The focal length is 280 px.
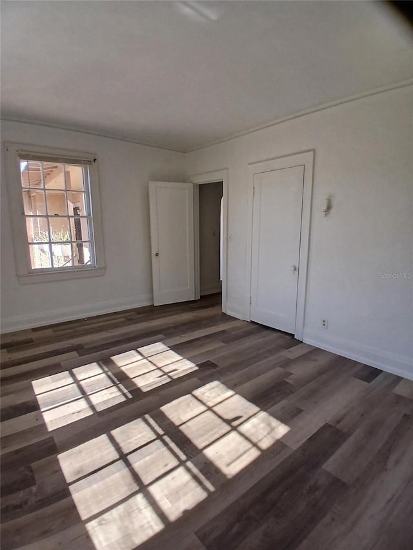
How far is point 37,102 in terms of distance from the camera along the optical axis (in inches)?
117

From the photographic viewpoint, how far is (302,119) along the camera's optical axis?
3178 mm

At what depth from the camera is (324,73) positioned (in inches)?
91.6

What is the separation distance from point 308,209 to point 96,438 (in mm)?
3029

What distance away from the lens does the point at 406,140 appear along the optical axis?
2.47 metres

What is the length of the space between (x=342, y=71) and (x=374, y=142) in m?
0.72

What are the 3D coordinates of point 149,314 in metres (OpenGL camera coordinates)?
(-0.93, -0.64, -4.50)

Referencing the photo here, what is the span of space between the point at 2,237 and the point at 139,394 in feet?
9.03

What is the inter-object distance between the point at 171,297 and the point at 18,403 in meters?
2.98

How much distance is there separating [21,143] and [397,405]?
4.94 meters

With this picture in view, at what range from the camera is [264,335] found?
366 centimetres

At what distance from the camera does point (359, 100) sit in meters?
2.70

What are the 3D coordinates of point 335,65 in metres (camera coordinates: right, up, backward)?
(1.03, 1.67, -2.21)

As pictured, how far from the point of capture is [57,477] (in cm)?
165

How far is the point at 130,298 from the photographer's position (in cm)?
477

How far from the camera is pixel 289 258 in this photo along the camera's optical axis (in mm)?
3523

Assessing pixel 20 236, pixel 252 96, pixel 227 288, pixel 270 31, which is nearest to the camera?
pixel 270 31

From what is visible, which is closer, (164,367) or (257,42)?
(257,42)

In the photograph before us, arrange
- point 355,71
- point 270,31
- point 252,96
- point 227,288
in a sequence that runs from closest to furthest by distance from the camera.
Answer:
point 270,31 < point 355,71 < point 252,96 < point 227,288

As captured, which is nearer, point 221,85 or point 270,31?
point 270,31

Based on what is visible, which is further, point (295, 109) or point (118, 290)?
point (118, 290)

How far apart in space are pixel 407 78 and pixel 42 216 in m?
4.33

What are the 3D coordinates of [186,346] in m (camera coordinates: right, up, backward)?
(-0.24, -0.87, -3.36)
